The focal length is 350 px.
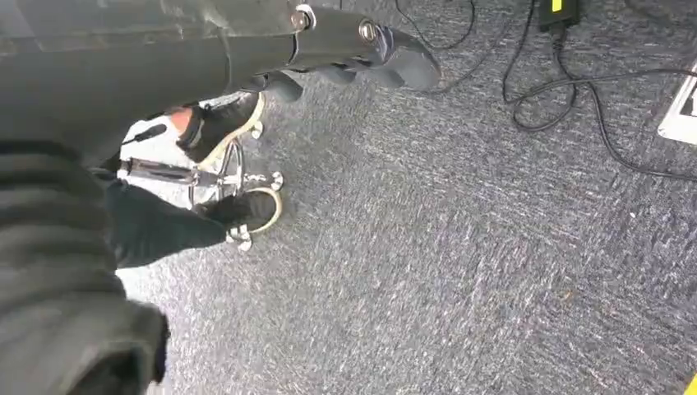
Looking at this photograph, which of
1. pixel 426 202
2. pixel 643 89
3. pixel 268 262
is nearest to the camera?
pixel 643 89

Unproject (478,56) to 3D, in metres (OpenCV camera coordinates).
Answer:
(0.239, -0.273, 0.673)

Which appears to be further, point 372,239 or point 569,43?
point 372,239

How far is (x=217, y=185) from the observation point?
1046 mm

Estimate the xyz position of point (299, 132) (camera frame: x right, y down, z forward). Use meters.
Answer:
(-0.151, -0.183, 0.973)

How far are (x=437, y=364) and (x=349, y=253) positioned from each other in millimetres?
290

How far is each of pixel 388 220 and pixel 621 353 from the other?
0.433 metres

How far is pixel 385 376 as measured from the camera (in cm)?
70.2

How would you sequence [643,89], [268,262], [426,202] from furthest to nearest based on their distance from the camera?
[268,262] > [426,202] > [643,89]

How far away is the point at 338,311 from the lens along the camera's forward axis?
0.800m

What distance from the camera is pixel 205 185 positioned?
3.361ft

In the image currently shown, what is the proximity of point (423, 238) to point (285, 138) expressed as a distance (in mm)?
523

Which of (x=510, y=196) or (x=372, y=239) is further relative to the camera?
(x=372, y=239)

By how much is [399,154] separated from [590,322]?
44.5 centimetres

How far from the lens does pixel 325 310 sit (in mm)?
824

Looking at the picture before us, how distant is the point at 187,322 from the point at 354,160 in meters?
0.851

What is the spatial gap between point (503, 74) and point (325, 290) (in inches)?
23.23

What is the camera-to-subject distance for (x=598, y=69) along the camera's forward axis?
1.777ft

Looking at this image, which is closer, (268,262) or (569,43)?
(569,43)

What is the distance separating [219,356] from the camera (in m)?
1.058

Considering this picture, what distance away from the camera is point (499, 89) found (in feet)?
2.089

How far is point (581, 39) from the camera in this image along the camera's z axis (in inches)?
22.20

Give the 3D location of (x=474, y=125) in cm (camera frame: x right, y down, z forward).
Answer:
(22.5, -13.6, 65.7)
